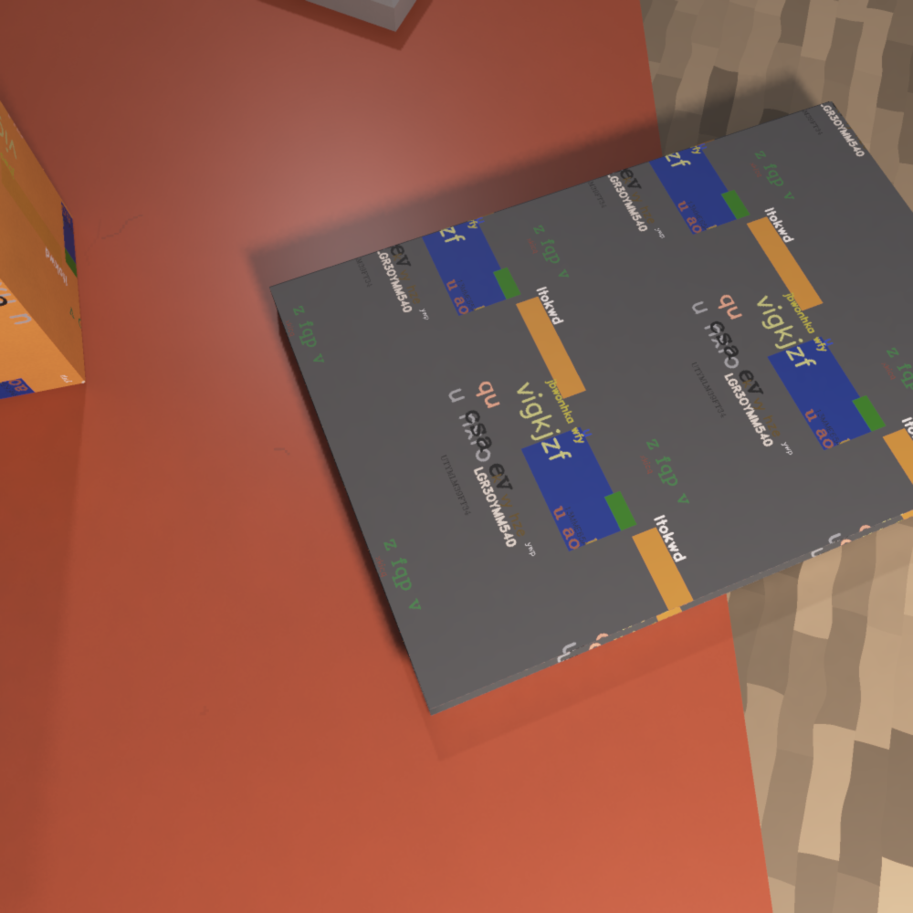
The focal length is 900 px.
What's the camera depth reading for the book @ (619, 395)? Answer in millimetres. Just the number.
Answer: 254
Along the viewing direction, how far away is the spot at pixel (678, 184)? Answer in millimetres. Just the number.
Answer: 282
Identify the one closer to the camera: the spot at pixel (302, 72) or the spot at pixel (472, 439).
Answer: spot at pixel (472, 439)
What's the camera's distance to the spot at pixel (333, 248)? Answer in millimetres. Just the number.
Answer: 289
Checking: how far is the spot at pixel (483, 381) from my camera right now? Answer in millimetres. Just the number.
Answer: 255
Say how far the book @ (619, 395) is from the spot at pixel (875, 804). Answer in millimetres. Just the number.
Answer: 123
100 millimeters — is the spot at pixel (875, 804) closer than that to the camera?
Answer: No.
